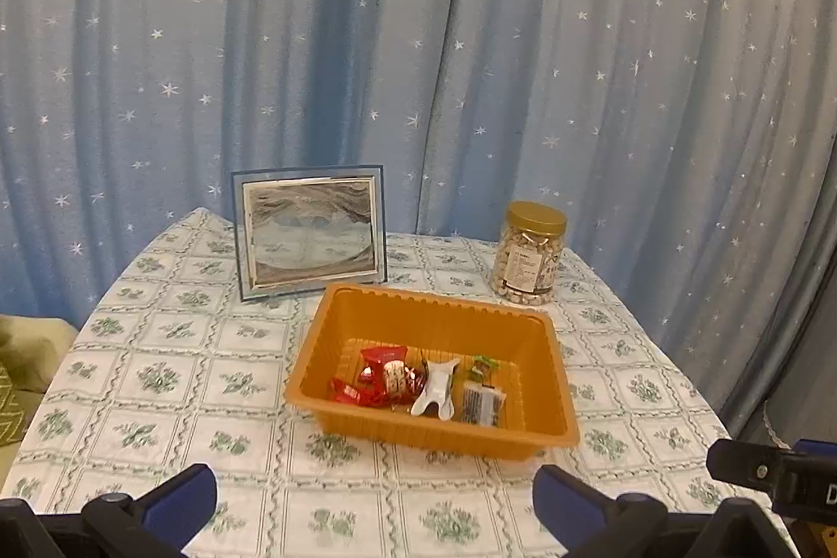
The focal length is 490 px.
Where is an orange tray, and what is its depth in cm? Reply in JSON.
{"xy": [512, 330], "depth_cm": 56.8}
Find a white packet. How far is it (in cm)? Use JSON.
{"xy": [436, 387], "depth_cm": 50.8}
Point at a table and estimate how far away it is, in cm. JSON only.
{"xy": [181, 356], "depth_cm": 53.8}
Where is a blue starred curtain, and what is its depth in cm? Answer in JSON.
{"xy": [389, 71], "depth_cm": 71.3}
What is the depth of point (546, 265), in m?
0.682
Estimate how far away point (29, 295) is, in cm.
96.5
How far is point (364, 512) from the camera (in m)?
0.402
